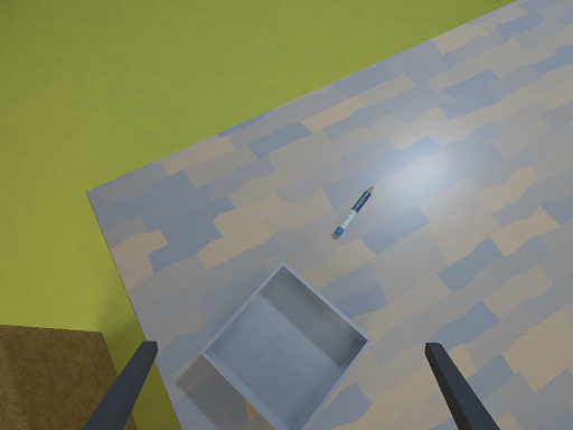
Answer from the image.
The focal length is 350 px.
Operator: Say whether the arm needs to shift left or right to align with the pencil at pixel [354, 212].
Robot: Right.
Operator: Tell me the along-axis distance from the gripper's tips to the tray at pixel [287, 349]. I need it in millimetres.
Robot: 236mm.
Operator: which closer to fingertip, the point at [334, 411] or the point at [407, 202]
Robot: The point at [334, 411].
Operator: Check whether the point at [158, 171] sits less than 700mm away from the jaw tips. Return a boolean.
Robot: True
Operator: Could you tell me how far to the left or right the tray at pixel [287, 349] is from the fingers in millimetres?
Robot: Left by 4mm.
